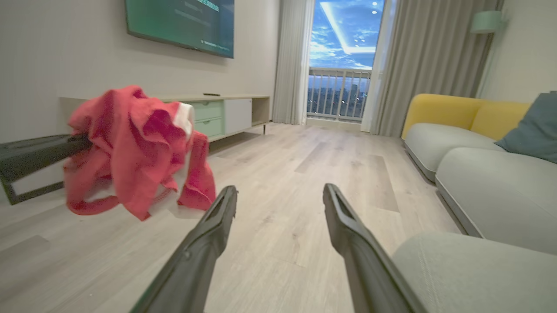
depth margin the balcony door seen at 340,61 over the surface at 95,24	2.38 m
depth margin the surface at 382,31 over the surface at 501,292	2.90 m
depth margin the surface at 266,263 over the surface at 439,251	0.40 m
